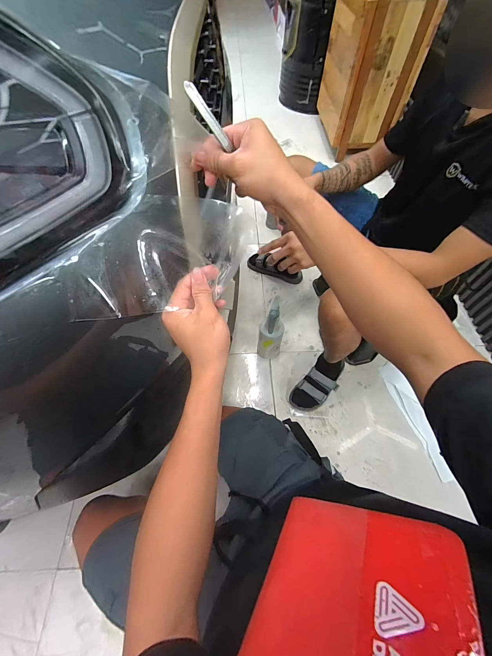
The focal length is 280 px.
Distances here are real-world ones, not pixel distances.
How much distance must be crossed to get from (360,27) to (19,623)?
242.4 cm

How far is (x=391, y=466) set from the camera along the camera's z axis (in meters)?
0.84

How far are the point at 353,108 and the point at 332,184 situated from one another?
1.20 m

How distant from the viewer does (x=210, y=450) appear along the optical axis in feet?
1.07

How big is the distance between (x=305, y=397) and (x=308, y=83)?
2.24 metres

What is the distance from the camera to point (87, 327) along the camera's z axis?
1.163 feet

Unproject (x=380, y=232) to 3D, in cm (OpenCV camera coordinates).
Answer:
(36.9, -26.1, 76.4)

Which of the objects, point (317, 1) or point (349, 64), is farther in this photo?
point (317, 1)

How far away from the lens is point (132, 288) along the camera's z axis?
0.30 m

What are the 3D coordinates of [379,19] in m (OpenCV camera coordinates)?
(0.598, -1.382, 1.250)

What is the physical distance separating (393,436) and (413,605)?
0.92 m

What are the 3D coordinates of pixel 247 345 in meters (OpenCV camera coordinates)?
(0.007, 0.066, 1.064)

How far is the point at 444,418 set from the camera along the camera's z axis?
0.26 meters

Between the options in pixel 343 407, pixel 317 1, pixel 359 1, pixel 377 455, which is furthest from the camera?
pixel 317 1

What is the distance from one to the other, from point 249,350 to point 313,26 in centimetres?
214.7

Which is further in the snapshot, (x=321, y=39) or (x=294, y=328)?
(x=321, y=39)

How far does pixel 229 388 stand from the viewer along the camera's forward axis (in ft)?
3.17

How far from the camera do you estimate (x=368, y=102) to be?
1507 mm

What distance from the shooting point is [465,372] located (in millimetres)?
264

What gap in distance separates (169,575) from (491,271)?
1321 millimetres

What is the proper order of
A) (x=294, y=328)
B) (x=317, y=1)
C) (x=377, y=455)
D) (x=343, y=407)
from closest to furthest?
(x=377, y=455), (x=343, y=407), (x=294, y=328), (x=317, y=1)

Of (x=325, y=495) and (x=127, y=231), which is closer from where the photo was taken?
(x=127, y=231)

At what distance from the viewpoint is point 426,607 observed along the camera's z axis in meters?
0.10
